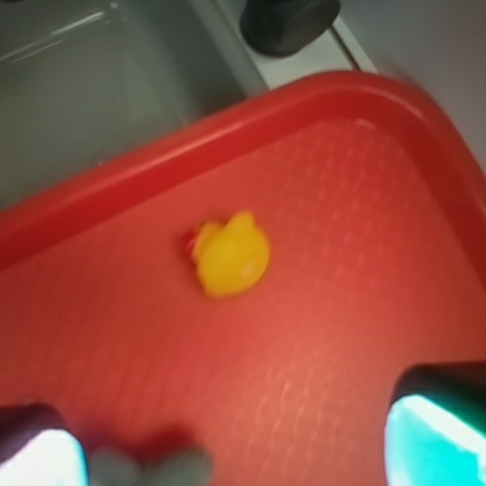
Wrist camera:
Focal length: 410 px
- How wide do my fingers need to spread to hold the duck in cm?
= 3.0
